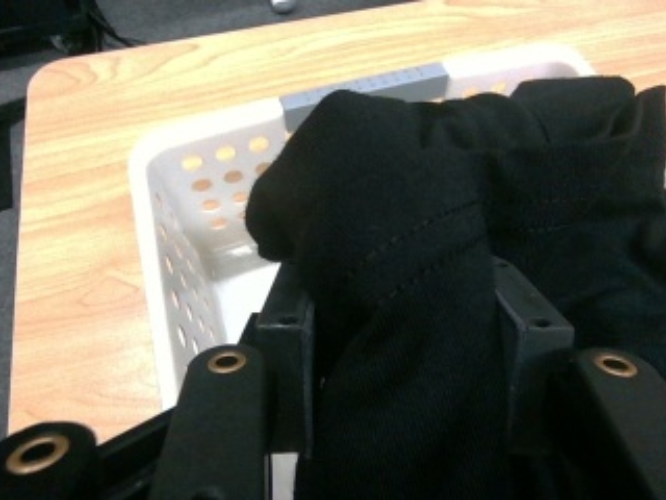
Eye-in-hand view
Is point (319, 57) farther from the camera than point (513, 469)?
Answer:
yep
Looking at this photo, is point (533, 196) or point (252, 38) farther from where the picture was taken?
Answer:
point (252, 38)
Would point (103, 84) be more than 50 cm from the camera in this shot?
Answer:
nope
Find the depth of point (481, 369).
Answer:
7.2 cm
